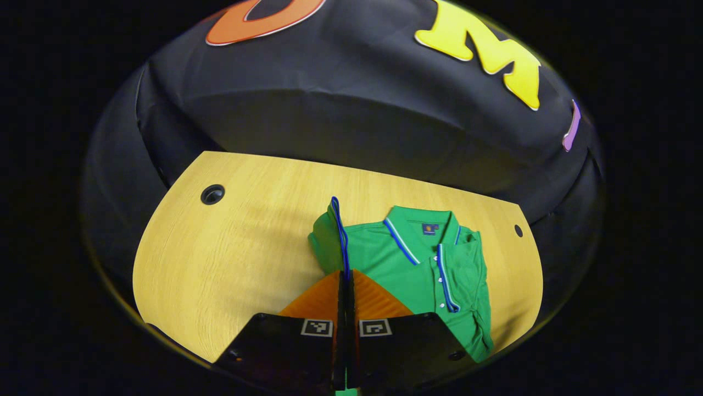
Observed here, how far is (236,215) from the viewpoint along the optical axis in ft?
0.814

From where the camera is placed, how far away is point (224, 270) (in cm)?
18.2

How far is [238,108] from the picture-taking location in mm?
251

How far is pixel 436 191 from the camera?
0.391 metres

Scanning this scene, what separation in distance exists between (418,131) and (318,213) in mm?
253

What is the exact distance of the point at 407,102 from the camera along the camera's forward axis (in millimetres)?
247

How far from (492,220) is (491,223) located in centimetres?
1.4

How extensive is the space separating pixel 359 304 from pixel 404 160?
336 millimetres

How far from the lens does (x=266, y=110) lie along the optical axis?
26.7 centimetres

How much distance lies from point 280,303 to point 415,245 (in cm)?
22.7

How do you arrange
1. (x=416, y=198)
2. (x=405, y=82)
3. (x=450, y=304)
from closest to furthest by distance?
(x=450, y=304) < (x=405, y=82) < (x=416, y=198)

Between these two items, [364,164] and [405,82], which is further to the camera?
[364,164]

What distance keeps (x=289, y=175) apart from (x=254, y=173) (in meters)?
0.076

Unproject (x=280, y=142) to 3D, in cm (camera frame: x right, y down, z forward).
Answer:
(-14.7, -13.9, 33.3)

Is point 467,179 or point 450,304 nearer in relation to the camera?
point 450,304

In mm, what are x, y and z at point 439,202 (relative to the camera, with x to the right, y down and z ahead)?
(204, 3, 364)

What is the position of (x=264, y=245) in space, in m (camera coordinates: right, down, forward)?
(-0.124, 0.073, 0.228)

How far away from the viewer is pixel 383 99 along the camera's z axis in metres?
0.249

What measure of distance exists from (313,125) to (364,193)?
7.05 inches

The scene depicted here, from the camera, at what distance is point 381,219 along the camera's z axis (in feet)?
0.991

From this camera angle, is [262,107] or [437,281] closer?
[437,281]

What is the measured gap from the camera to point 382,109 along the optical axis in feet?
0.868

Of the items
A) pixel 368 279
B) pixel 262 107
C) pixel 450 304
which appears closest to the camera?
pixel 368 279
